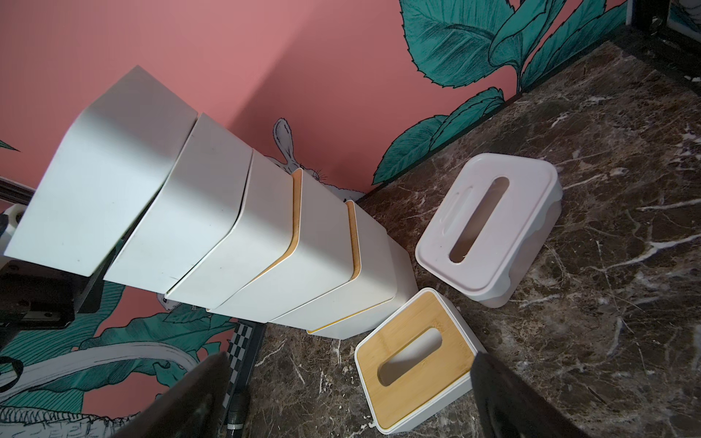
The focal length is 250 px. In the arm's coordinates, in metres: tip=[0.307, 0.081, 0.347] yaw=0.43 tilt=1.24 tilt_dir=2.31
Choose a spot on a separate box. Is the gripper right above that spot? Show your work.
Separate box: pixel (188, 219)
Going straight down, the gripper lands at: (533, 408)
Gap right in the picture ≈ -0.138 m
Gap up in the picture ≈ 0.111 m
Picture right, in the arm's axes = (cos(yaw), sin(yaw)) = (cos(0.43), sin(0.43)) = (0.909, 0.417)
Picture up, in the arm's axes = (-sin(yaw), cos(yaw)) = (-0.417, 0.909)
Move = gap right × picture right + gap up × picture up = -0.138 × (0.909, 0.417) + 0.111 × (-0.417, 0.909) = (-0.172, 0.043) m
New position = tip + move = (0.307, 0.081) + (-0.172, 0.043) = (0.135, 0.124) m
Length of the move = √((-0.172)² + 0.043²) = 0.177 m
Lined up (within 0.02 m)? 0.177 ≥ 0.02, so no
